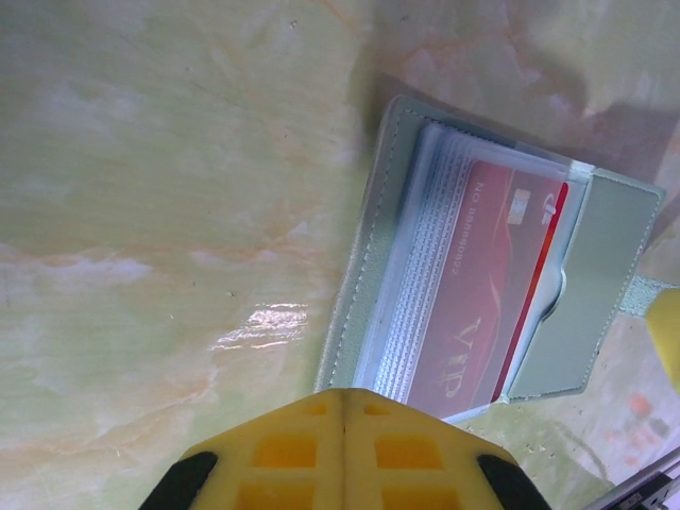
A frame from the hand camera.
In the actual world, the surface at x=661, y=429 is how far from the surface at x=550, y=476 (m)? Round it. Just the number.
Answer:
0.20
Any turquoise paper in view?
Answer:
no
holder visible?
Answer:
yes
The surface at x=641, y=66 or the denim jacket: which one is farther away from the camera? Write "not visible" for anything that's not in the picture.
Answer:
not visible
